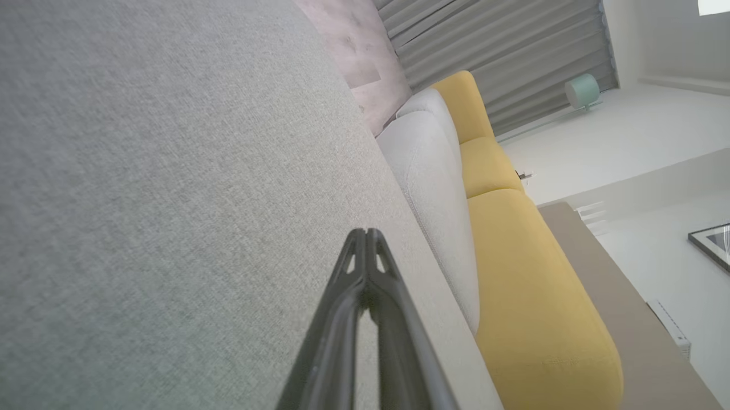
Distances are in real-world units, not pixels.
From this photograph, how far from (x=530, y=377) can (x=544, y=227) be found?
2.315 feet

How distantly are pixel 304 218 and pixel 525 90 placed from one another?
3.764 m

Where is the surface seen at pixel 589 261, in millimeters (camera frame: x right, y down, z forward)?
(1050, 209, 1263)

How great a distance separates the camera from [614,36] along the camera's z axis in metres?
2.643

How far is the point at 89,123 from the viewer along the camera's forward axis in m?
0.111

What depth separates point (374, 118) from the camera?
67.25 inches

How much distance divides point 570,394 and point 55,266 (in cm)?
103.4

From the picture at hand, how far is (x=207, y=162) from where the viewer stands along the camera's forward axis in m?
0.151

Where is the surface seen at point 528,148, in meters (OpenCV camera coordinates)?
(1.575, -0.656, 2.643)

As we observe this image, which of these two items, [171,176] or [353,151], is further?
[353,151]

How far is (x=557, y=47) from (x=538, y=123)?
2.570 ft

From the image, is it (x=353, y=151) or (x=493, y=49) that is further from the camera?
(x=493, y=49)

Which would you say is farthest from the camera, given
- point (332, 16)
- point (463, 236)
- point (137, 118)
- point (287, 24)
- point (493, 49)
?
point (493, 49)

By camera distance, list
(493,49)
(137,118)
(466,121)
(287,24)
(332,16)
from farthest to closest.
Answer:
(493,49), (466,121), (332,16), (287,24), (137,118)

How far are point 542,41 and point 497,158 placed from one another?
189.8 centimetres

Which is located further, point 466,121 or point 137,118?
point 466,121

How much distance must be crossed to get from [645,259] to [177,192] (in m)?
2.020

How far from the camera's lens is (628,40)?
2624 mm

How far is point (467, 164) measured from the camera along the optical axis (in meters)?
2.115

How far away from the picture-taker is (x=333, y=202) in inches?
9.41

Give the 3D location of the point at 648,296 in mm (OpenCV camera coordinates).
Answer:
(1322, 375, 1231)

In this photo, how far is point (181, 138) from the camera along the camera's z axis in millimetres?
143

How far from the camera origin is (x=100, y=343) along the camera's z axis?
96 mm
